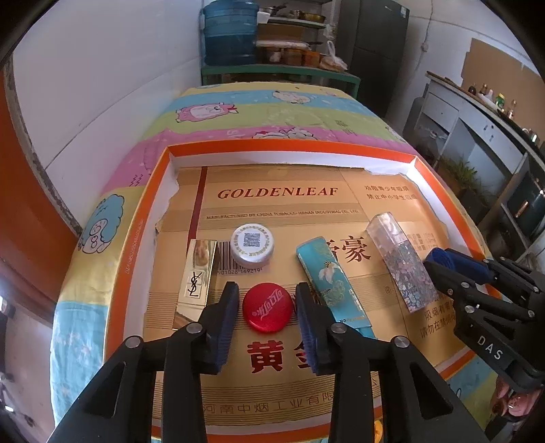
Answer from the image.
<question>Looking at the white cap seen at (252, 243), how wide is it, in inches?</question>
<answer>1.1 in</answer>
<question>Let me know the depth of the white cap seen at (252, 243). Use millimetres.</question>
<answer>136 mm</answer>
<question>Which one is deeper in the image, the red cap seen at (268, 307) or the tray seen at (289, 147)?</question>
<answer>The tray</answer>
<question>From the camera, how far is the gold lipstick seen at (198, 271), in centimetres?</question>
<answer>11.7 cm</answer>
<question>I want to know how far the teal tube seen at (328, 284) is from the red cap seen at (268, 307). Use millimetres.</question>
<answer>40 mm</answer>
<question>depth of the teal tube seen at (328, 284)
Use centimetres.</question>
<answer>12.3 cm</answer>
